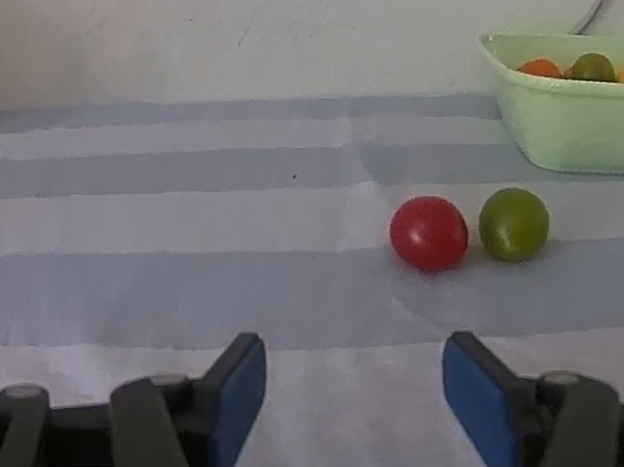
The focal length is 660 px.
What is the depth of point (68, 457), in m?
0.08
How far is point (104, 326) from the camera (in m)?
0.22
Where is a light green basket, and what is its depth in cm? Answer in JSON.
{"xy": [586, 128], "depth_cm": 32.8}
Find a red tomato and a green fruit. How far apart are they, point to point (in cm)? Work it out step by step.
Red tomato: pixel (429, 228), depth ≈ 24.5 cm
Green fruit: pixel (513, 215), depth ≈ 25.2 cm
Difference in the image plane ≈ 3.4 cm
Depth difference = 25.2 - 24.5 = 0.7 cm
Total distance = √(difference in the image plane² + depth difference²) = √(3.4² + 0.7²) = 3.5 cm
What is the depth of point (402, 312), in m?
0.23
